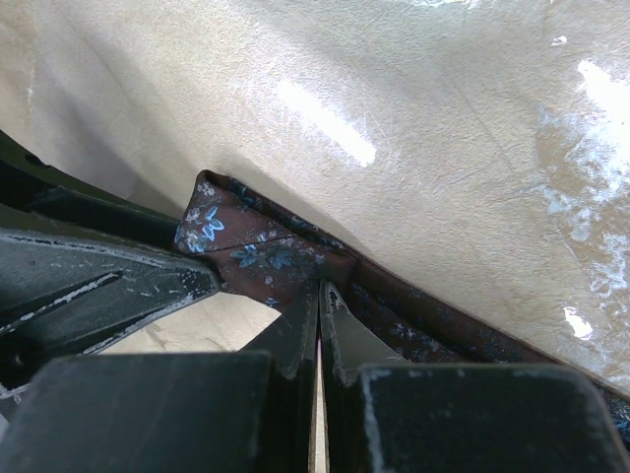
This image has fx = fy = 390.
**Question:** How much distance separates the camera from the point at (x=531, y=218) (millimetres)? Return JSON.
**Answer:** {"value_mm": 120}

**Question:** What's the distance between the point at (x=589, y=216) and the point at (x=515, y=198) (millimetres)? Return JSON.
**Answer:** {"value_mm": 21}

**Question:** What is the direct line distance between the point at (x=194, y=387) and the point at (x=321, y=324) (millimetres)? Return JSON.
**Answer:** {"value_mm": 74}

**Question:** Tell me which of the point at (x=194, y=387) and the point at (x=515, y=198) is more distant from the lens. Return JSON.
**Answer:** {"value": "point at (x=515, y=198)"}

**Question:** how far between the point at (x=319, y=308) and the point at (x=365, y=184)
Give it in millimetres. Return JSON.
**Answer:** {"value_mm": 49}

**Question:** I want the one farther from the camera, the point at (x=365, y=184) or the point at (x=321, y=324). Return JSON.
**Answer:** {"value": "point at (x=365, y=184)"}

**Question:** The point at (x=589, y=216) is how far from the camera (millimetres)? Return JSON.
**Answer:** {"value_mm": 113}

